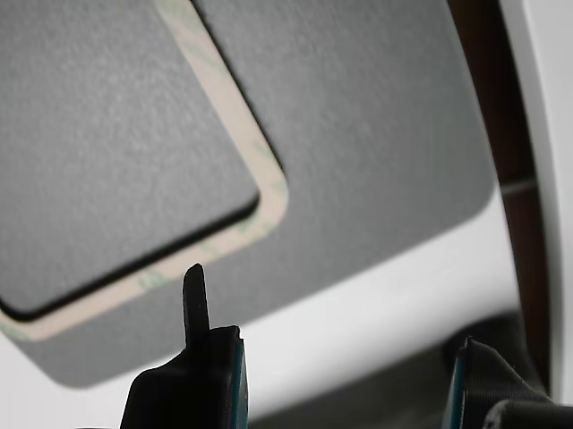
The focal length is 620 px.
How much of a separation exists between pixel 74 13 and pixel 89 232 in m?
0.098

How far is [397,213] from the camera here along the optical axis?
0.273 meters

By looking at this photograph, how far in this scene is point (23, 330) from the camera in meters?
0.280

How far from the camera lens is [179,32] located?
0.669ft

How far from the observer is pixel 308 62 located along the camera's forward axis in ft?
0.724

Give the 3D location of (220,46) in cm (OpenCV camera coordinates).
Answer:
(-2.7, -6.5, 21.1)

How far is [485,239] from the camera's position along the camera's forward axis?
294mm

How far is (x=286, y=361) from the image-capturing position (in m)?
0.324

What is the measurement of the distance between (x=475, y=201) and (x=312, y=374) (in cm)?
13.2

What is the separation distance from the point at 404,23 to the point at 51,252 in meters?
0.177

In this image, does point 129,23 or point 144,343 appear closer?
point 129,23

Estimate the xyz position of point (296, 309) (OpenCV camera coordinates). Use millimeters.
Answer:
(0, 40, 301)

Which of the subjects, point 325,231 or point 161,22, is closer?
point 161,22

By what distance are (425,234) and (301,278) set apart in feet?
0.202

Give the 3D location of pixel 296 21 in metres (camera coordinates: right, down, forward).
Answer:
(0.000, -0.074, 0.209)

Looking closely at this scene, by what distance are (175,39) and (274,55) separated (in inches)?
1.45

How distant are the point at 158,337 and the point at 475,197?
0.551 ft

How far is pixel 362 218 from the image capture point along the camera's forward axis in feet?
0.892

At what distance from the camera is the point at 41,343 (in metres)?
0.288

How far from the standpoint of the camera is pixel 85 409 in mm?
326

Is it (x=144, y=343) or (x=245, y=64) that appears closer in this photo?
(x=245, y=64)
